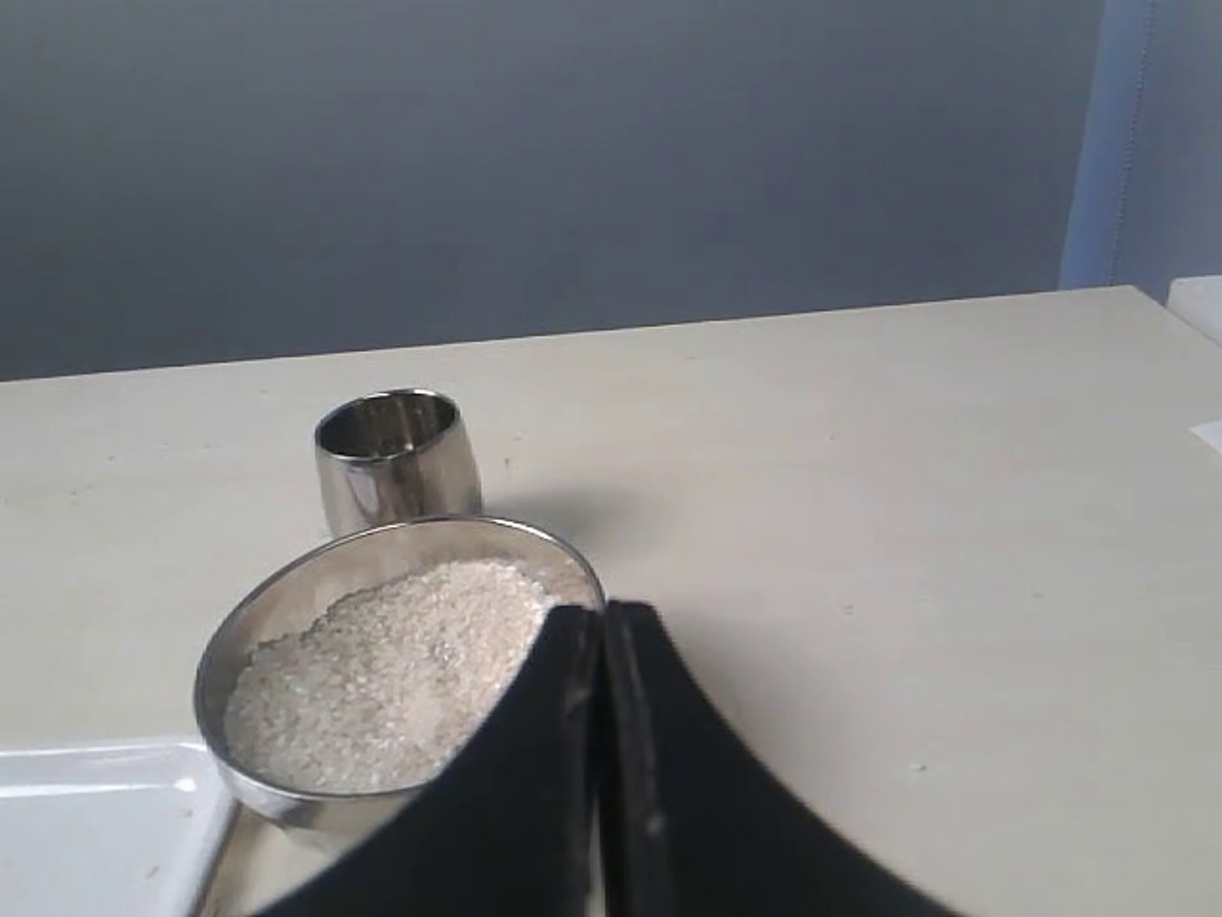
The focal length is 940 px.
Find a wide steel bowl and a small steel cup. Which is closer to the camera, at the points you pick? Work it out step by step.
Wide steel bowl: pixel (287, 602), depth ≈ 35.7 cm
Small steel cup: pixel (409, 472), depth ≈ 41.5 cm
Depths: 35.7 < 41.5
Answer: wide steel bowl
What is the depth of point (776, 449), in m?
0.536
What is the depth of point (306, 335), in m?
0.932
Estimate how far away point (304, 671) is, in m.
0.344
